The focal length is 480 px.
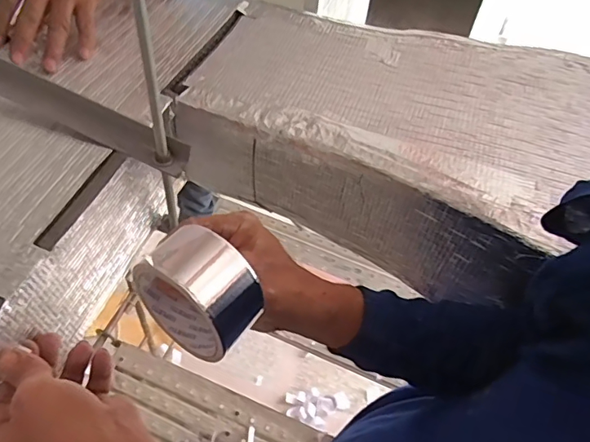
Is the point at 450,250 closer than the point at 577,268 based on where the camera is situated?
No

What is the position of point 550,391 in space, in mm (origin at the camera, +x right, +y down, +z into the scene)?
(138, 92, 270)

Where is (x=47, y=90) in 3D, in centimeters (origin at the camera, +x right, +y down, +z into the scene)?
(-24.1, -12.8, 46.0)

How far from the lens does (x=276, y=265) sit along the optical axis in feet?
1.282

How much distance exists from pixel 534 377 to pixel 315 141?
11.22 inches

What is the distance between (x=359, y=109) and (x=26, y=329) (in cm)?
37.3

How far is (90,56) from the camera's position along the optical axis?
0.542 m

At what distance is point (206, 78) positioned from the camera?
533 mm

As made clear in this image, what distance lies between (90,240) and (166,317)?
124 mm

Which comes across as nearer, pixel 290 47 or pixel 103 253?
pixel 103 253

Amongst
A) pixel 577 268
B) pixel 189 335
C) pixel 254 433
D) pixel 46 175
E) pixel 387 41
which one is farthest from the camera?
pixel 254 433

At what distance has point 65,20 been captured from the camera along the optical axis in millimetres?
518

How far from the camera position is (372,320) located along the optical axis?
416 mm

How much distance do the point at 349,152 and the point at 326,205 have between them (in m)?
0.083

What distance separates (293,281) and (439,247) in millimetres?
171

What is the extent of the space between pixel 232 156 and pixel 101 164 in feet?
0.472

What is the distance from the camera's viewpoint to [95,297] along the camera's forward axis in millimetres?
500

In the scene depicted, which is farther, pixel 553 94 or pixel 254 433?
pixel 254 433

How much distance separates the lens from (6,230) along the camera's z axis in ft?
1.343

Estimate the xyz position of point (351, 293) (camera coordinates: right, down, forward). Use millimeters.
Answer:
(47, 60, 413)

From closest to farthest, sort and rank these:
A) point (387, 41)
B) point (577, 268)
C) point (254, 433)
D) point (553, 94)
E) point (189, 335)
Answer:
point (577, 268) → point (189, 335) → point (553, 94) → point (387, 41) → point (254, 433)

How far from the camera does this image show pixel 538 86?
536 millimetres

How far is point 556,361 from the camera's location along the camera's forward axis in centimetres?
28.5
